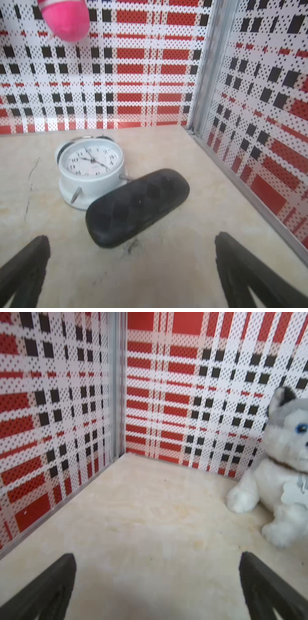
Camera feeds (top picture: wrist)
Looking at this photo, what's the depth of the black case at (135,207)? Report lengths in centimetres. Number only. 23.1
Give me the longest visible dimension of the black case at (135,207). Report lengths in centimetres. Number only. 16.2
So how far away from us is the white alarm clock at (92,171) in this picture? Report lengths in centimetres. Number only. 26.3
